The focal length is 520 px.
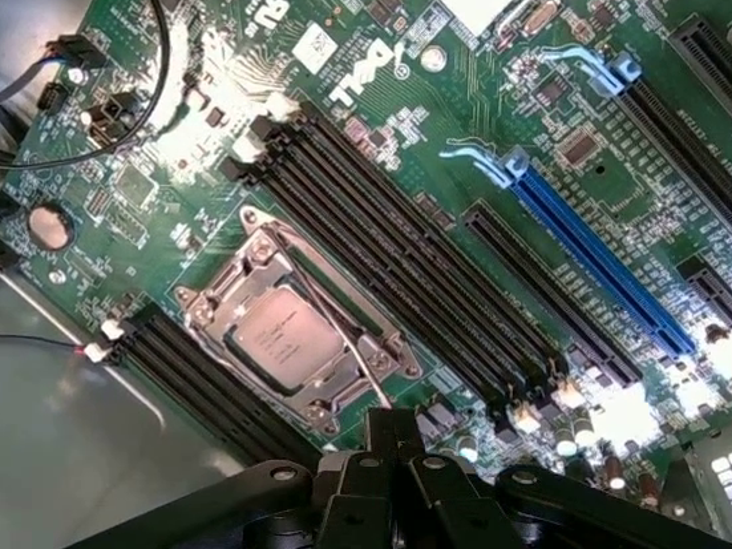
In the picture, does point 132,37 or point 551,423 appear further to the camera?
point 551,423

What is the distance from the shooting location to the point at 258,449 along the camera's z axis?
0.270 metres

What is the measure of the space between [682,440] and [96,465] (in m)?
0.254

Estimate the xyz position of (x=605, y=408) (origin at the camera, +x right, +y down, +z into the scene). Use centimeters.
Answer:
(9.9, 5.6, 21.7)

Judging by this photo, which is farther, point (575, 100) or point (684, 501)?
point (684, 501)

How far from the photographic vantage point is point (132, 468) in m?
0.244

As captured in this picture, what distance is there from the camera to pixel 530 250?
19.6 cm

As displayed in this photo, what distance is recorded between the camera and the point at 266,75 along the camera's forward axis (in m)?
0.192

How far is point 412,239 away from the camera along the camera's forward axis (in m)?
0.205

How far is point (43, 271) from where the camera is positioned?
25.9 cm

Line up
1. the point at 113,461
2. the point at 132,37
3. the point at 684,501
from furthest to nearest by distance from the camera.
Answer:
the point at 113,461 → the point at 684,501 → the point at 132,37

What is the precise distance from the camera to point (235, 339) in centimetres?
23.8

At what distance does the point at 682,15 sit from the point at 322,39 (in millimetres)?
112

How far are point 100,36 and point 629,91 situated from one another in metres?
0.191

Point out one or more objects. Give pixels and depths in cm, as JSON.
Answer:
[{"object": "metal-framed socket", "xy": [300, 342], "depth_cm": 22.9}, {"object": "green motherboard", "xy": [153, 189], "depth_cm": 22.4}]

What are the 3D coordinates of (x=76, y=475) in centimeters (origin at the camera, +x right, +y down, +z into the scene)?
(-12.8, 8.9, 22.4)

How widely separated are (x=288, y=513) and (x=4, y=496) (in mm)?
170

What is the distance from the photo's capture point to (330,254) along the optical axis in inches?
8.46
